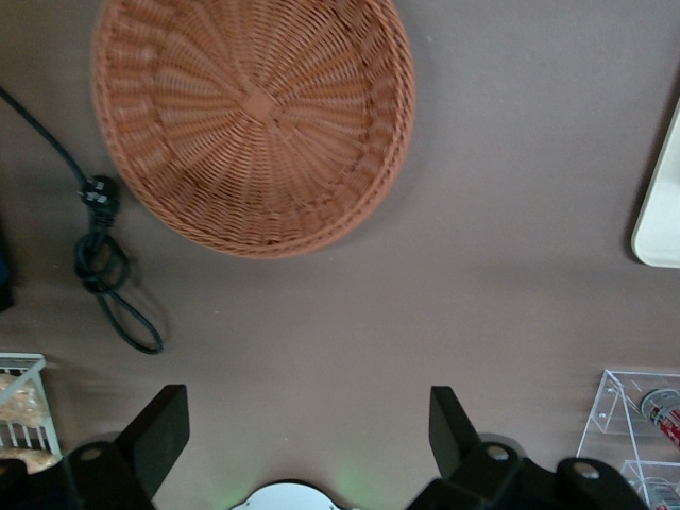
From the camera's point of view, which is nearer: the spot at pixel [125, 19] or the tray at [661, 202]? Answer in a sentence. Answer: Between the spot at pixel [125, 19] and the tray at [661, 202], the one closer to the camera is the spot at pixel [125, 19].
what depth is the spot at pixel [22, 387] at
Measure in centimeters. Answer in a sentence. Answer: The camera sees the spot at pixel [22, 387] at a depth of 51.1 centimeters.
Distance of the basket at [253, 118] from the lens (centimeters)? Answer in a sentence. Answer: The distance between the lens and the basket at [253, 118] is 42.0 centimeters.
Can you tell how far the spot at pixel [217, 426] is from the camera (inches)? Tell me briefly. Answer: The depth of the spot at pixel [217, 426] is 22.8 inches.
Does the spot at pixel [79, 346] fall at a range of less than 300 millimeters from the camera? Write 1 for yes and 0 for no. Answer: 0
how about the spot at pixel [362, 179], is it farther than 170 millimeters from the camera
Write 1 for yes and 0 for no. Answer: 1
